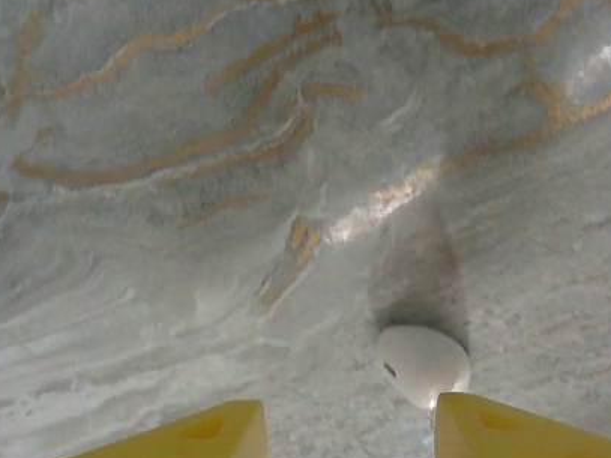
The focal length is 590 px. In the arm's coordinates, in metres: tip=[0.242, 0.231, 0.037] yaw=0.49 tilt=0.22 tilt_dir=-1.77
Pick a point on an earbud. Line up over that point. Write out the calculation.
Earbud: pixel (425, 364)
Spot straight below the gripper: (369, 311)
Gap right in the picture ≈ 0.011 m
Gap up in the picture ≈ -0.007 m
Picture right, in the arm's axes = (cos(yaw), sin(yaw)) = (cos(0.49), sin(0.49)) = (0.882, 0.471)
Picture up, in the arm's axes = (-sin(yaw), cos(yaw)) = (-0.471, 0.882)
Move = gap right × picture right + gap up × picture up = 0.011 × (0.882, 0.471) + (-0.007) × (-0.471, 0.882) = (0.013, -0.001) m
Target = tip + move = (0.242, 0.231) + (0.013, -0.001) = (0.255, 0.230) m
Distance to move = √(0.013² + (-0.001)²) = 0.013 m
Lined up before moving (within 0.02 m)? 0.013 < 0.02, so yes
